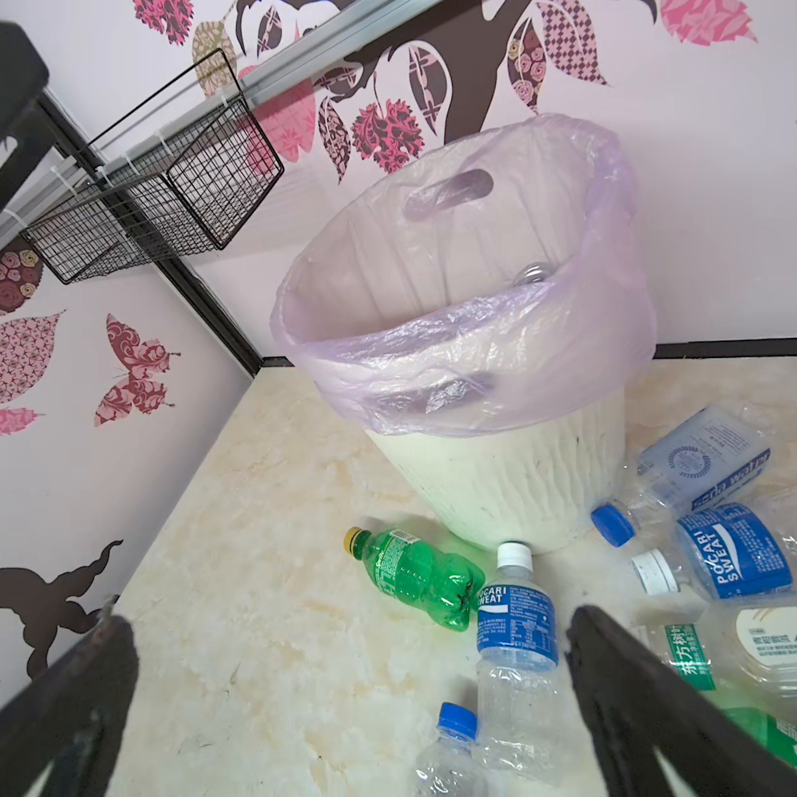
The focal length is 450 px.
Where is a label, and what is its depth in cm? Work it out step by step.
Location: (517, 610)
Opposite edges: (478, 614), (555, 626)
Size in the image = √((555 − 478)² + (626 − 614)²) = 78 px
Real size ≈ 6.1 cm
Distance from the camera = focal length × real size / size in the image = 450 × 6.1 / 78 = 35.2 cm
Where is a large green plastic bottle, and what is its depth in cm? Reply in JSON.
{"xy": [429, 579], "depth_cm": 42.9}
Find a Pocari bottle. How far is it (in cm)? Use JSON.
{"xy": [517, 742], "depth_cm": 36.4}
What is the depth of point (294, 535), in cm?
60.8
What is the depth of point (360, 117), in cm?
50.9
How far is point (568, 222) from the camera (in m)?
0.388
